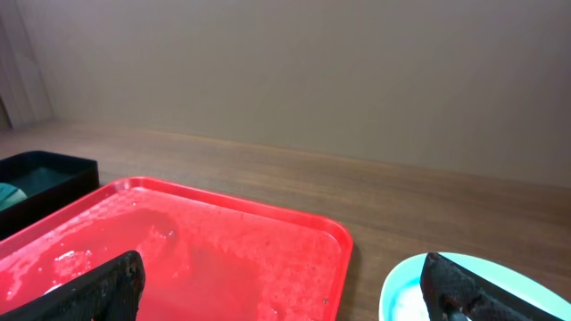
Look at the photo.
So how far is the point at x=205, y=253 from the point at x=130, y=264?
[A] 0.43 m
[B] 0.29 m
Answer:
B
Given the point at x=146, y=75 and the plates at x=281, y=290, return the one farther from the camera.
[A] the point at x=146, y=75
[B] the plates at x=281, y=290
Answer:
A
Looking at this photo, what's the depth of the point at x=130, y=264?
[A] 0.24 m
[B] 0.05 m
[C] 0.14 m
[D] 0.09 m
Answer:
D
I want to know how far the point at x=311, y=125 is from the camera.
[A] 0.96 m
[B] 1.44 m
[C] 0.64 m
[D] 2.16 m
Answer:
C
